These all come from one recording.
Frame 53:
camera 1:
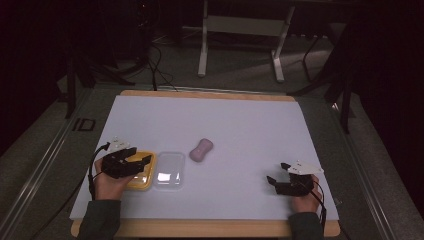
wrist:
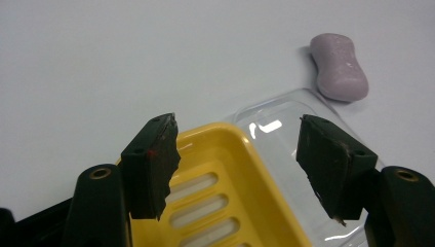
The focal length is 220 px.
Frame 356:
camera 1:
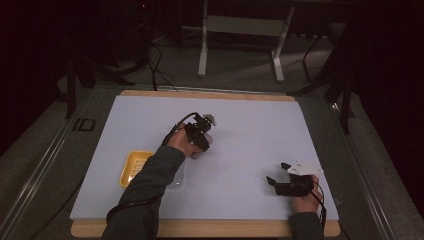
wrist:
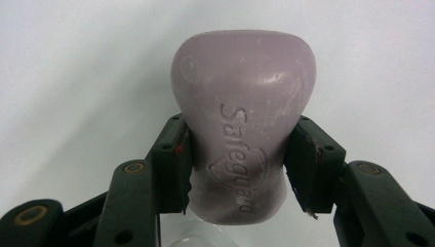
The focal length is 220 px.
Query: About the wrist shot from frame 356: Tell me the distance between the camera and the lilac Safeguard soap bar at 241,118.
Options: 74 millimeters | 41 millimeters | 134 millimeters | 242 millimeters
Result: 74 millimeters
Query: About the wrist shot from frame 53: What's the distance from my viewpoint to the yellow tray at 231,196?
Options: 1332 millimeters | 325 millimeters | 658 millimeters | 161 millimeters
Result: 161 millimeters
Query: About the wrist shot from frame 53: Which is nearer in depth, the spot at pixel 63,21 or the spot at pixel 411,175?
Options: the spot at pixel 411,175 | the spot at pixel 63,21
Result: the spot at pixel 411,175
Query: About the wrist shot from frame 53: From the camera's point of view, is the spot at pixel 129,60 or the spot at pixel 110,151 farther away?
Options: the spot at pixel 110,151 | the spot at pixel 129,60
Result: the spot at pixel 129,60
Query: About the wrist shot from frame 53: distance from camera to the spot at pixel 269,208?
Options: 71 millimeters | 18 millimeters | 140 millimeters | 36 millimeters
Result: 140 millimeters
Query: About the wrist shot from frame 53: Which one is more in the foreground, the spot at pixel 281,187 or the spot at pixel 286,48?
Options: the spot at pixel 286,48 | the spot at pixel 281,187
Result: the spot at pixel 281,187
